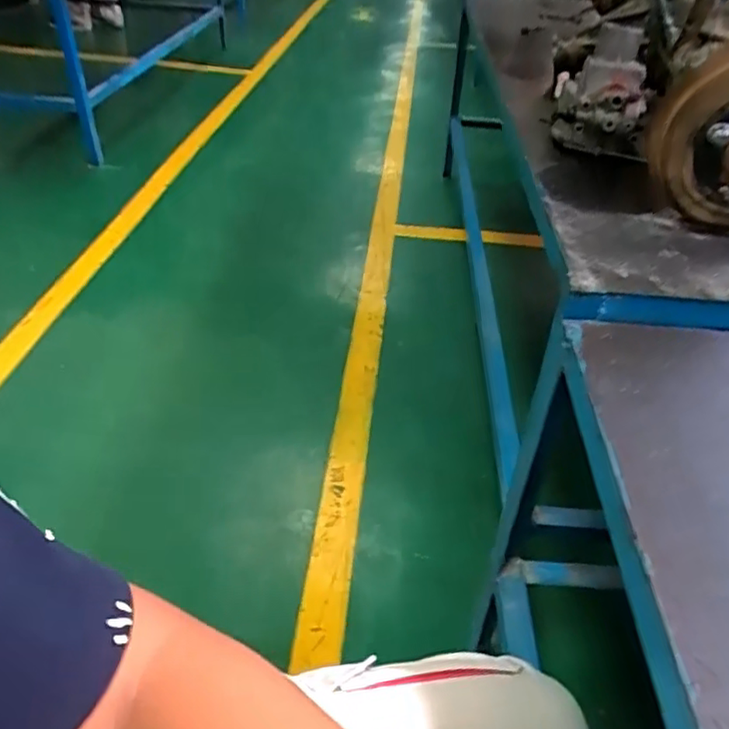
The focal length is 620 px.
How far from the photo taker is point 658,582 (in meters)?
0.44

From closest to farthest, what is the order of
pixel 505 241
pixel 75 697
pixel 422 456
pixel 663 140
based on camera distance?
pixel 75 697 < pixel 663 140 < pixel 422 456 < pixel 505 241

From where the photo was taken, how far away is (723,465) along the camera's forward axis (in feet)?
1.76

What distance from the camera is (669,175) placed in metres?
0.82

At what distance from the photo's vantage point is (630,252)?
0.79 metres

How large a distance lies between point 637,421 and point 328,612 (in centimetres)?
79.6

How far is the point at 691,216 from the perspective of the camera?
33.14 inches

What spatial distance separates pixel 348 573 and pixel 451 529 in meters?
0.32

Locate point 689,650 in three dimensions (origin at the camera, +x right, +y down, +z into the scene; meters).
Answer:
(0.207, 0.182, 0.395)

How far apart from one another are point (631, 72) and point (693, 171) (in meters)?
0.24

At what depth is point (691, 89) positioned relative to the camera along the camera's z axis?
72.7 centimetres

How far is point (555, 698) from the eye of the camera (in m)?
0.54

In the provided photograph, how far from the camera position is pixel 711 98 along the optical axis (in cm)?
72.0

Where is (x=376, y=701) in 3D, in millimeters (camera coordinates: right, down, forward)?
(10, 270, 501)

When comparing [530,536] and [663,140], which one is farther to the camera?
[530,536]

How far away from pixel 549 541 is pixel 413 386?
82.7 centimetres

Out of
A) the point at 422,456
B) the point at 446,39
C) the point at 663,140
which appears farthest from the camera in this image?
the point at 446,39

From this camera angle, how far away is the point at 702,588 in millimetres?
433

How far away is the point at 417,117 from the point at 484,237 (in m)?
0.80

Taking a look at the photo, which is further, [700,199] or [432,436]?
[432,436]

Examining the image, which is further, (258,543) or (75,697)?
(258,543)

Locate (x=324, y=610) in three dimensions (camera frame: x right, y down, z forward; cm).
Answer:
(-7.4, 46.0, 116.4)

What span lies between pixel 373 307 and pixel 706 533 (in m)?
1.41
